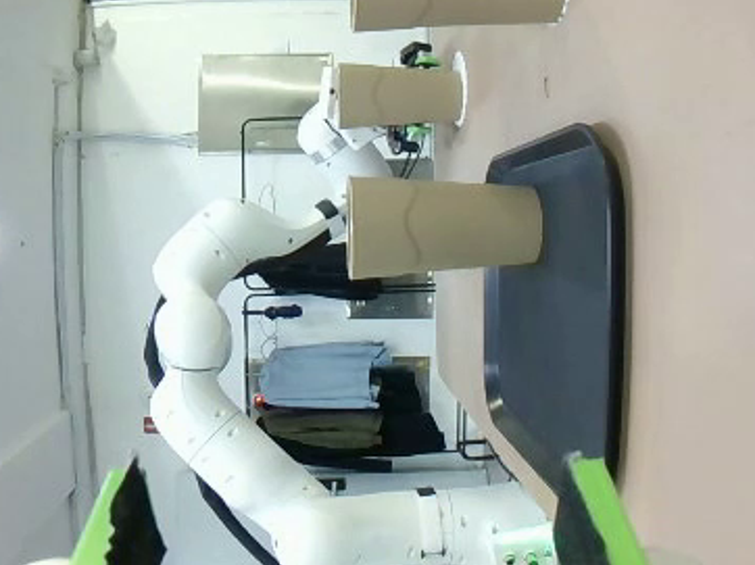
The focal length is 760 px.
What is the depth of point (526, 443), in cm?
63.4
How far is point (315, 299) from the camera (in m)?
4.292
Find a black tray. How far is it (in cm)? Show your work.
Location: (555, 309)
Opposite edges: (554, 134), (554, 484)
Span in pixels = 484 - 134 = 350 px
Real span ≈ 26.0 cm
Depth = focal length · real span / span in pixels = 760 · 26.0 / 350 = 56.5 cm
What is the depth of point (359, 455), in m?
4.007
